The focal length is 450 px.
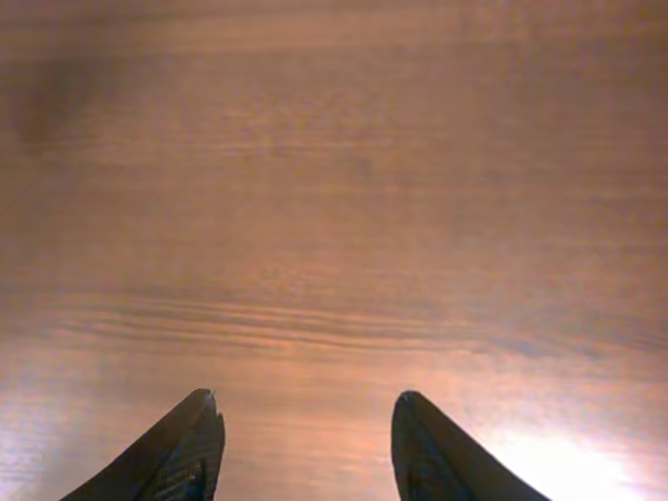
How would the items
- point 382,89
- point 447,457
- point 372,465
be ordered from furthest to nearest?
point 382,89 > point 372,465 > point 447,457

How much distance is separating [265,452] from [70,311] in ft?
0.73

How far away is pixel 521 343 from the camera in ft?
1.28

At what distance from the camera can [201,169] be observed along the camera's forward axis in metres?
0.42

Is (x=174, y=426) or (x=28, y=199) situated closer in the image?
(x=174, y=426)

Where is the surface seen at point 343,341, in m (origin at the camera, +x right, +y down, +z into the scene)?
(0.007, 0.080, 0.397)

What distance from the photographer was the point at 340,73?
1.374 feet

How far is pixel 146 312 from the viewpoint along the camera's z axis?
40.5cm

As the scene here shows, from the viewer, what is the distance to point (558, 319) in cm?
39.2

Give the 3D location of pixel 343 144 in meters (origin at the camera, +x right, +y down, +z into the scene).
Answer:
(0.008, -0.097, 0.413)

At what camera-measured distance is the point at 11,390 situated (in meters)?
0.41

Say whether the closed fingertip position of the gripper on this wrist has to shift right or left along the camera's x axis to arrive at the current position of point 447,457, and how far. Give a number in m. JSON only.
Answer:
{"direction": "right", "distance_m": 0.023}

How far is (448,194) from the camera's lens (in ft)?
1.33

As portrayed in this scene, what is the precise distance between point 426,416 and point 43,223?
0.45m

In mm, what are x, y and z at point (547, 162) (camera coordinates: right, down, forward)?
(186, -77, 404)

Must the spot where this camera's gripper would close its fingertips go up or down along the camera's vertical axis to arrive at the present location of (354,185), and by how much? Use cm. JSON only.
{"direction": "up", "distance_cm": 9.3}

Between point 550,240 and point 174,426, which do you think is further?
point 550,240

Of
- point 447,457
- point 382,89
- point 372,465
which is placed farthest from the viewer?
point 382,89

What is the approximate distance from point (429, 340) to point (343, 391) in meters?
0.09

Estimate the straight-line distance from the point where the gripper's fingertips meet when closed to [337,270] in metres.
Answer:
0.31

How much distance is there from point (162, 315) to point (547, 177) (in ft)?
1.20

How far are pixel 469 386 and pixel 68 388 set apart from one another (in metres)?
0.36

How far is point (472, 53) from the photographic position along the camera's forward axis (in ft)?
1.36

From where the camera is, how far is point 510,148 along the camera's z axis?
1.335ft

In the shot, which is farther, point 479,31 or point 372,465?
point 479,31

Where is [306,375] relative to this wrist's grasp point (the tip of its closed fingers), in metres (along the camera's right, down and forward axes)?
(-0.018, 0.075, 0.301)
